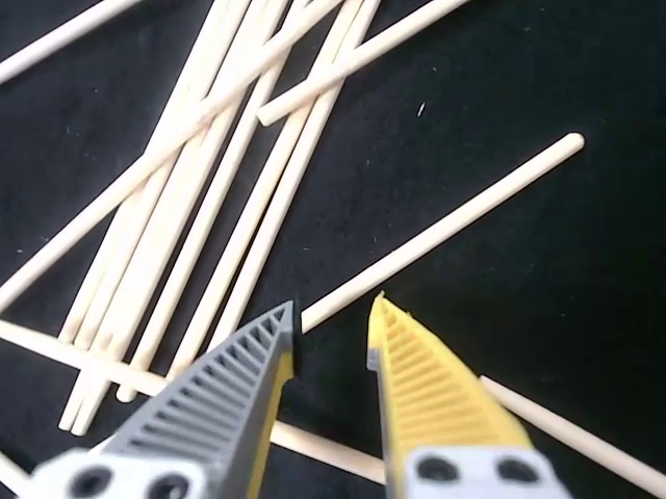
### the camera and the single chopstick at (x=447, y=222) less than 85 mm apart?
no

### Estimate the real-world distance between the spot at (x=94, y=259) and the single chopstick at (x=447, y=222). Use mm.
118 mm

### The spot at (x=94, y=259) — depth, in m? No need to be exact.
0.16 m

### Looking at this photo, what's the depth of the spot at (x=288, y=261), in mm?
151 mm

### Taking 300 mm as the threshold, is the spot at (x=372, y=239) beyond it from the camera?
no

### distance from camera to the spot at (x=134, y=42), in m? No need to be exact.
0.18 m

